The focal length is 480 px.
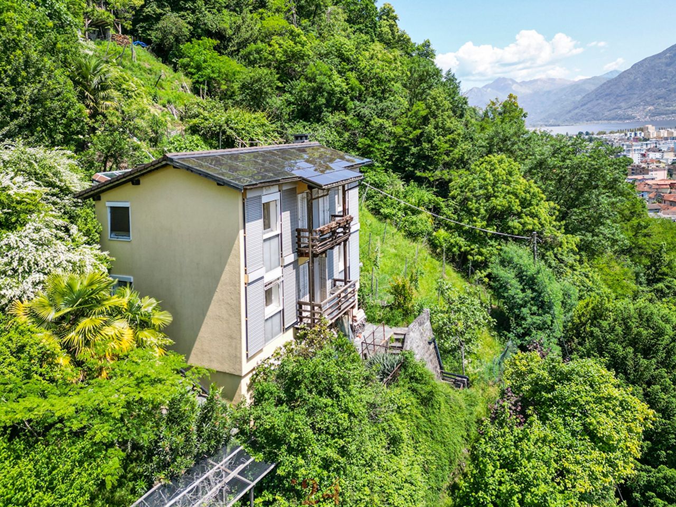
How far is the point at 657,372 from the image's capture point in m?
19.5

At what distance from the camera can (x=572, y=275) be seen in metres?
32.2

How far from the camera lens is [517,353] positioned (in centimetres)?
2291

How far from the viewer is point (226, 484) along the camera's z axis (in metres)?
10.0

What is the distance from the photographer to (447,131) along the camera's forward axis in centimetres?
3722

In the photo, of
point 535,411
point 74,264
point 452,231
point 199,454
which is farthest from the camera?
point 452,231

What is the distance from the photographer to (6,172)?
13516 millimetres

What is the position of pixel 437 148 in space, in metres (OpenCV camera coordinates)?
(7.57, -8.06, 36.69)

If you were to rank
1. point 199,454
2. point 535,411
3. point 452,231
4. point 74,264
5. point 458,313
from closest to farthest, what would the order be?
point 199,454 < point 74,264 < point 535,411 < point 458,313 < point 452,231

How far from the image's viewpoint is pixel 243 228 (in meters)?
13.4

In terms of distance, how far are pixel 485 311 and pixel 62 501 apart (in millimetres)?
20945

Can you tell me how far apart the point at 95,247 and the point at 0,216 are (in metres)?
2.34

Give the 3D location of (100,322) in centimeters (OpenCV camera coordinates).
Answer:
(-558, 162, 1126)

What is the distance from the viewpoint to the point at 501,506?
1377 centimetres

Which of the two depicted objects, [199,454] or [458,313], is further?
[458,313]

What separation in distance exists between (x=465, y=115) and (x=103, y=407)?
4804cm

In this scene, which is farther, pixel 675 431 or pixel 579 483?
pixel 675 431

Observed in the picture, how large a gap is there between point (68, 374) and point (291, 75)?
35.3 metres

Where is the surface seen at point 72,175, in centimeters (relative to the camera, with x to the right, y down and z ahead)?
(-840, -248, 1518)

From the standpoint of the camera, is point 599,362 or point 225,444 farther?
point 599,362

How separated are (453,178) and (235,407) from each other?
2742cm

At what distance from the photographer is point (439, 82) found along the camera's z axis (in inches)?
1997

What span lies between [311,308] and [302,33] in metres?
33.4
